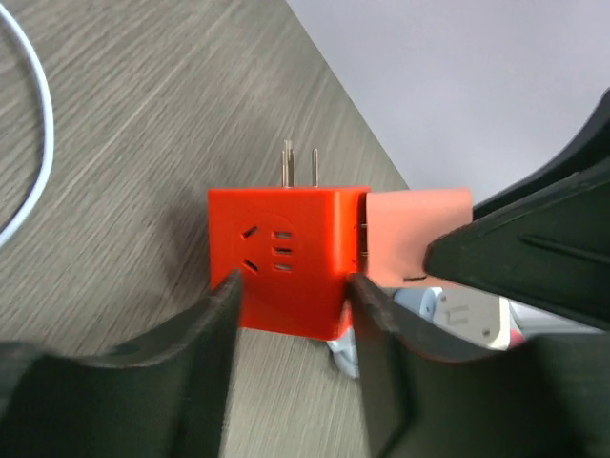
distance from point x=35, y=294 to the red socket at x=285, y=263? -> about 9 cm
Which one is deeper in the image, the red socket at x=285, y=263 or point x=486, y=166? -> point x=486, y=166
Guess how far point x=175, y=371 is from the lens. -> about 7 cm
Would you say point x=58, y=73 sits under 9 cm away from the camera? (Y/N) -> N
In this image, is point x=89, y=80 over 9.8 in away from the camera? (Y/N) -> N
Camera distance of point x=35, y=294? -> about 13 cm
